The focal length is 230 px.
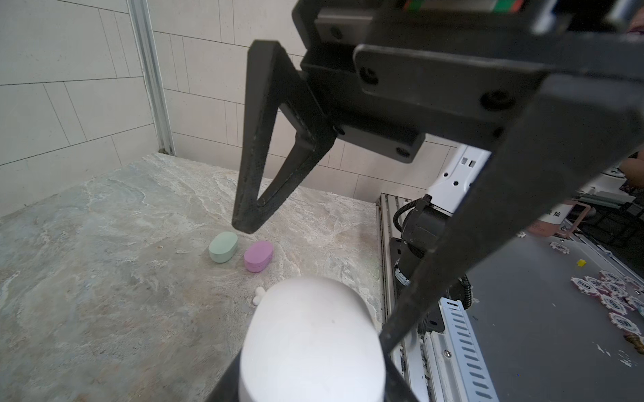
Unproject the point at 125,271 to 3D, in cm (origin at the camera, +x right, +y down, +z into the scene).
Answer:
(-31.8, 10.5, 35.1)

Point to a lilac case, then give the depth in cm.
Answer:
[258,256], 38.9 cm

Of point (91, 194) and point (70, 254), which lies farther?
point (91, 194)

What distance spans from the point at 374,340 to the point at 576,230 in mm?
952

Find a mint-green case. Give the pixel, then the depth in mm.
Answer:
[224,246], 398 mm

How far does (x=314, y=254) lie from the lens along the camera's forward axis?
0.453 metres

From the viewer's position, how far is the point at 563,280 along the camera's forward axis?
502mm

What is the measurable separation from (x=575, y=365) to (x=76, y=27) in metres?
1.084

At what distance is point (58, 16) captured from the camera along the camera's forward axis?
17.79 inches

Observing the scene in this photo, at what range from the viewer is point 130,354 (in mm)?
252

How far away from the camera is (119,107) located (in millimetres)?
602

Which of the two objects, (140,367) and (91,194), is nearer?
(140,367)

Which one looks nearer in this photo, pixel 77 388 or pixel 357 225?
pixel 77 388

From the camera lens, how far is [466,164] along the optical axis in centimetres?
32.3

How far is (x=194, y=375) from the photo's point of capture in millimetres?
246

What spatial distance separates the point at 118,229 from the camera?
1.396 feet

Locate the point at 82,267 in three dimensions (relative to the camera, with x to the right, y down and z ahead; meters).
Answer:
(-0.381, 0.099, 0.343)

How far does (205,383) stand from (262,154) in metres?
0.269

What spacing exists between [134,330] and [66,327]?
8.5 cm
